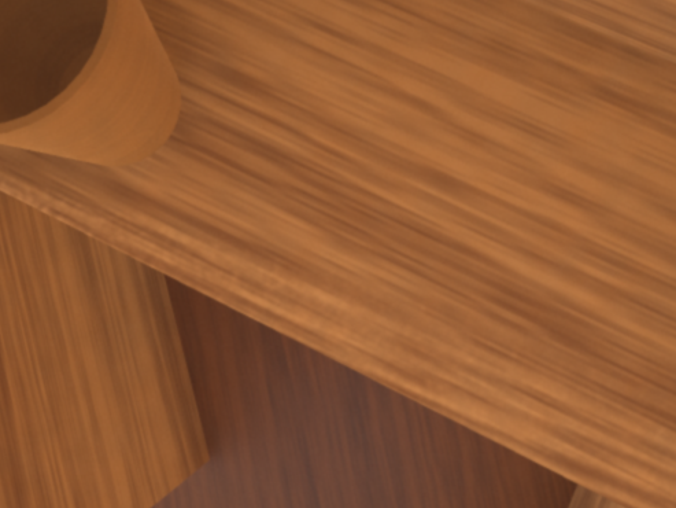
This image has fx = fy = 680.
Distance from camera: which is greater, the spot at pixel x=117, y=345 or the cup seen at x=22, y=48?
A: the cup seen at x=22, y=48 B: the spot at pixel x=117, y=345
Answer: B
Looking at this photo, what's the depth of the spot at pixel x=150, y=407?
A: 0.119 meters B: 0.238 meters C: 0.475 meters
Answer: C
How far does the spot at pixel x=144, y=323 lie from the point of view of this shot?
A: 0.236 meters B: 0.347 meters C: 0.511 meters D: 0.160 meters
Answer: C
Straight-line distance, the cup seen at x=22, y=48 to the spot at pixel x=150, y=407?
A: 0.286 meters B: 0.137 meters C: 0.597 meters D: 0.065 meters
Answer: A
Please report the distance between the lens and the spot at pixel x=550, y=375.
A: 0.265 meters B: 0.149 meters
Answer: A
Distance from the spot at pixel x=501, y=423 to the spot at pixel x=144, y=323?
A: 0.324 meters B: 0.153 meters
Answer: A
